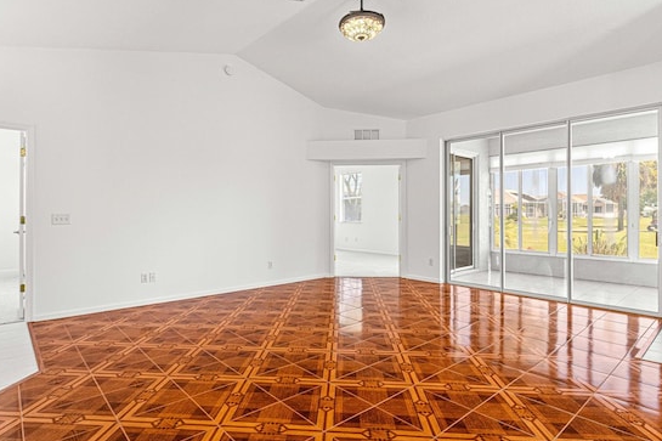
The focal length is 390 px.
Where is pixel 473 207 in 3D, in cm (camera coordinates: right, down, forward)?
(253, -24, 712)

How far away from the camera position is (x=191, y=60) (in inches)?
215

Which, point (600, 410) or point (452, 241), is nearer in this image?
point (600, 410)

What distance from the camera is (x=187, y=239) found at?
18.1ft

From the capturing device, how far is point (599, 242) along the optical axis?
19.6 feet

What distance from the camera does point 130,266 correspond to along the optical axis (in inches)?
199

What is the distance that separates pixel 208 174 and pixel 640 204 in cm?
595

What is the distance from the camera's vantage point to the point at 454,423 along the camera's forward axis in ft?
7.82

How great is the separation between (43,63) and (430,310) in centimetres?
553

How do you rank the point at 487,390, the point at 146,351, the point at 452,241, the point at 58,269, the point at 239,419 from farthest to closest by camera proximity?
1. the point at 452,241
2. the point at 58,269
3. the point at 146,351
4. the point at 487,390
5. the point at 239,419

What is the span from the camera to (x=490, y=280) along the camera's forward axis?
21.8 ft

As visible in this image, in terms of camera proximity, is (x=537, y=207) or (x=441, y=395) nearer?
(x=441, y=395)

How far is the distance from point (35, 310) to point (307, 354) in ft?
10.9

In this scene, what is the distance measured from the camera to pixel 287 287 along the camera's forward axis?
6.37 meters

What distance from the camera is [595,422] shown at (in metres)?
2.44

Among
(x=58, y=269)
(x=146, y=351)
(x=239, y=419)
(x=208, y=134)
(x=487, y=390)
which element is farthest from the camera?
(x=208, y=134)

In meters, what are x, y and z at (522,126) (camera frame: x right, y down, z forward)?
(2.89, -1.41, 6.02)

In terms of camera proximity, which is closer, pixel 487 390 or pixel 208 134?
pixel 487 390

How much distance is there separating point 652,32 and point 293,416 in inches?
199

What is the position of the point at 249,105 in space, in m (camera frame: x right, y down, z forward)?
(-1.30, -1.84, 6.16)

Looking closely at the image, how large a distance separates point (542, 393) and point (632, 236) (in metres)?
4.02

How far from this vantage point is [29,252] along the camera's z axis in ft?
14.4

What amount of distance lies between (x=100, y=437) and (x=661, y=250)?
5979 millimetres
